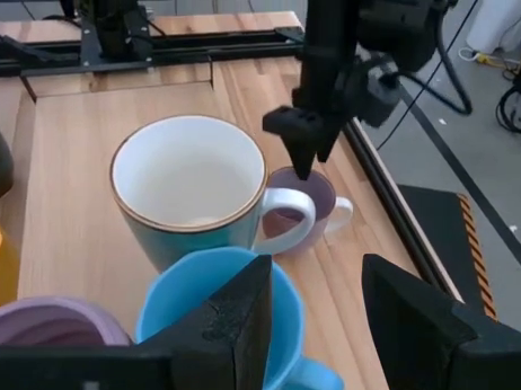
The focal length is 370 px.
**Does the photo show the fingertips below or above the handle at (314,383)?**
The fingertips appear above the handle at (314,383) in the photo.

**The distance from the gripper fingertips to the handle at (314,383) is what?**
0.117 metres, roughly.

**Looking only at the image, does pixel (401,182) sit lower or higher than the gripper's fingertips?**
In the image, pixel (401,182) appears higher than the gripper's fingertips.

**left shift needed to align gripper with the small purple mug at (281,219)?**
Yep

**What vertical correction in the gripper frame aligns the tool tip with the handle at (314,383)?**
The up/down move of the end effector in its own frame that lines it up with the handle at (314,383) is 0.104 metres down.

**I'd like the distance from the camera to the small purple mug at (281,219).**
About 0.412 metres.

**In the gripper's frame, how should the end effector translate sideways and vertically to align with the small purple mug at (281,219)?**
The gripper should go 0.018 metres to the left and 0.105 metres down.

